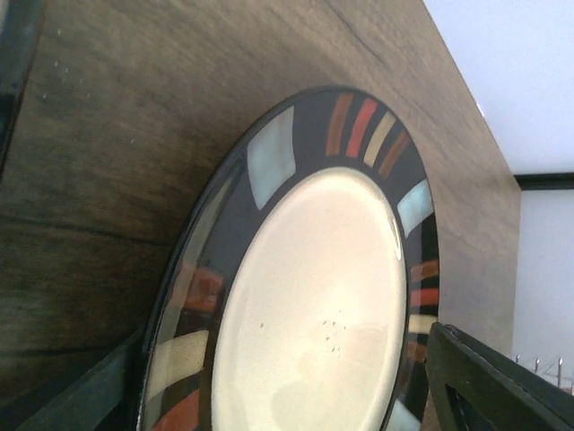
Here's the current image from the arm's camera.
### Report the depth value at the spot at pixel x=527, y=76. In centimetres, please.
41.3

### Guess how far the spot at pixel x=515, y=109 is from the lens. In centimetres, please.
48.8

### Am I right that the spot at pixel x=125, y=71 is closer to the camera than the spot at pixel x=455, y=244, or not? (yes/no)
yes

### Camera distance of the spot at pixel x=63, y=364 (centimetres)?
9.3

### What's the distance to the spot at pixel x=87, y=15 from the camera position (centimetres)?
9.5

